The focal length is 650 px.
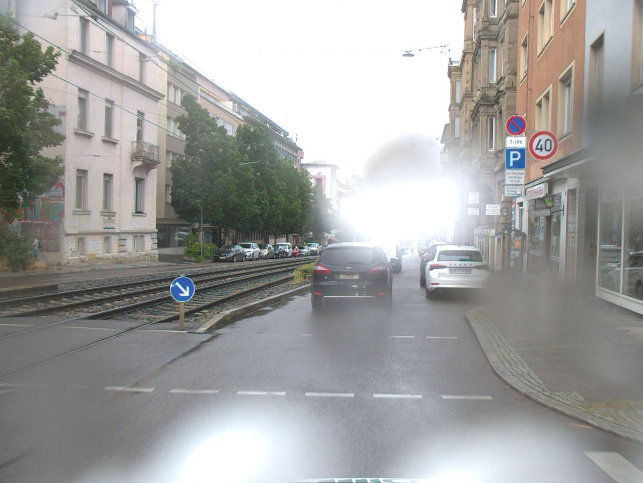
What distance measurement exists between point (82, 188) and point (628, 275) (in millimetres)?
31855

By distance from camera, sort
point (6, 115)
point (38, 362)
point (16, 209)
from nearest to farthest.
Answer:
1. point (38, 362)
2. point (6, 115)
3. point (16, 209)

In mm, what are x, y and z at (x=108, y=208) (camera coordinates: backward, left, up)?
(-40474, 13167, 1927)

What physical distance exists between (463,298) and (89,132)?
1080 inches

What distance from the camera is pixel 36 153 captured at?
2888 centimetres

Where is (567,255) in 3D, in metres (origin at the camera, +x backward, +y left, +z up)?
(-18.02, -6.88, -0.38)

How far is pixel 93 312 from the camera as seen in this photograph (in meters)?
15.2

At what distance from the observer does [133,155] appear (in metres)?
42.9

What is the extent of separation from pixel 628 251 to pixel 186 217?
45.1 m

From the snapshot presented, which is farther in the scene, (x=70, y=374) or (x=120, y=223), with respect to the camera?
(x=120, y=223)

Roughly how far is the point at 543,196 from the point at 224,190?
126ft

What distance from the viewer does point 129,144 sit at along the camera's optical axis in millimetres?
42195

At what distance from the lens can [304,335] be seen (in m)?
10.9

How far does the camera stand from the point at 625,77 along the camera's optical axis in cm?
1315

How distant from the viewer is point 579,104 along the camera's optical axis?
17.0 metres

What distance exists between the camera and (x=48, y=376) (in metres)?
7.53

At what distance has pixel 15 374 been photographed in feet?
25.2

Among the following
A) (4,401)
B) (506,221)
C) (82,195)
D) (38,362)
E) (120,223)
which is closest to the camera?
(4,401)

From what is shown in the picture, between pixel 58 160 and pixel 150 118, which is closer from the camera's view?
pixel 58 160

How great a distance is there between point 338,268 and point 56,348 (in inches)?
229

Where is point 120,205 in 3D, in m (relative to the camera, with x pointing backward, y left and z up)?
(-41.41, 12.74, 2.16)

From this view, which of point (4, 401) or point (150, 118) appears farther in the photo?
point (150, 118)

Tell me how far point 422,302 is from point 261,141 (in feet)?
189
